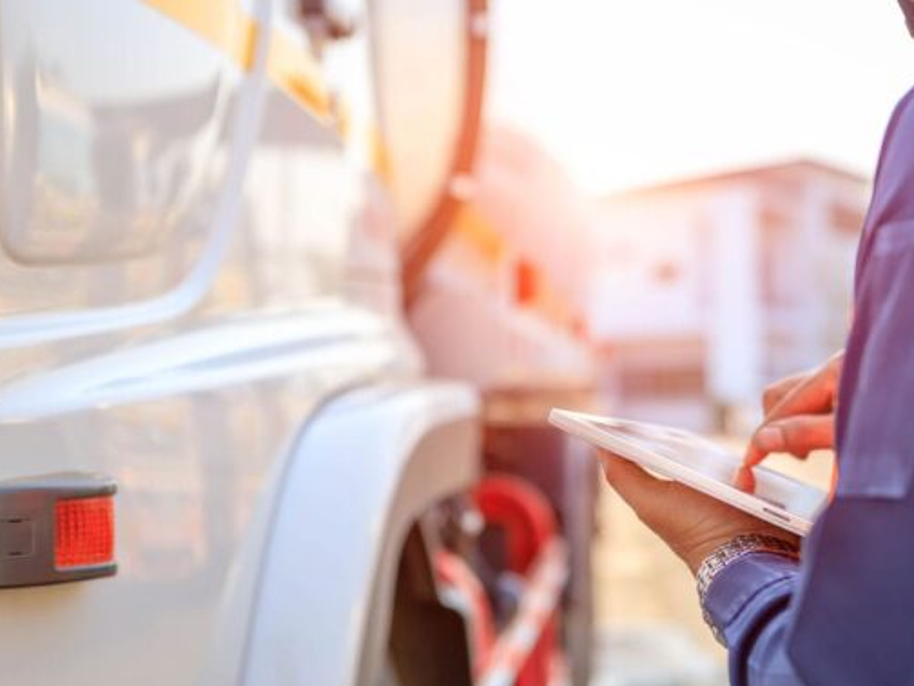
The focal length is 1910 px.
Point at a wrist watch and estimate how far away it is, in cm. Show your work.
Location: (733, 554)
Endpoints: (699, 594), (775, 536)
Size in the image = √((775 - 699)² + (594 - 536)²) = 96 px
True size ≈ 6.2 cm
Distance from the camera = focal length × true size / size in the image = 1910 × 6.2 / 96 = 123.4 cm
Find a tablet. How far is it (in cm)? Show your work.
Location: (699, 467)
Endpoints: (554, 409), (818, 510)
Size in the image = √((818 - 554)² + (510 - 409)²) = 283 px
True size ≈ 19.8 cm
Distance from the camera = focal length × true size / size in the image = 1910 × 19.8 / 283 = 133.6 cm
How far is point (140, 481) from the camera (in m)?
1.405
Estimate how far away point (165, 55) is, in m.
1.484
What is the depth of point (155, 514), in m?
1.422
